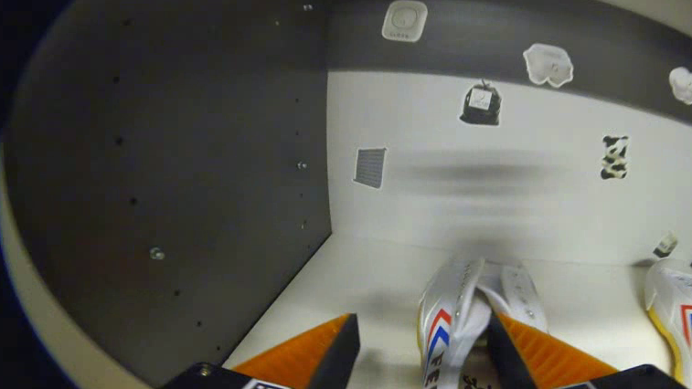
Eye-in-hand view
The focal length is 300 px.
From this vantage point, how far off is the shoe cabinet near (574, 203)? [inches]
9
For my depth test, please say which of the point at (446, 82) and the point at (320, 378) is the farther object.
point at (446, 82)
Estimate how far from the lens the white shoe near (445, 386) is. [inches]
4
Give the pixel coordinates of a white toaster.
white toaster not visible
